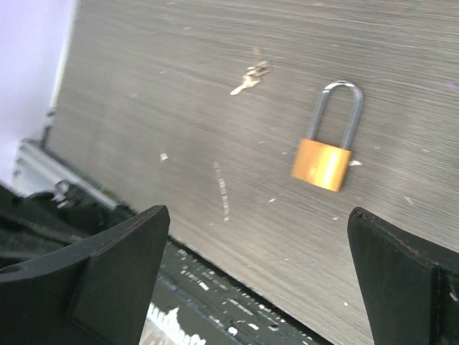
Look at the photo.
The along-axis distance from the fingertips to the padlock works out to 0.143 m.
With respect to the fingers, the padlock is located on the right.
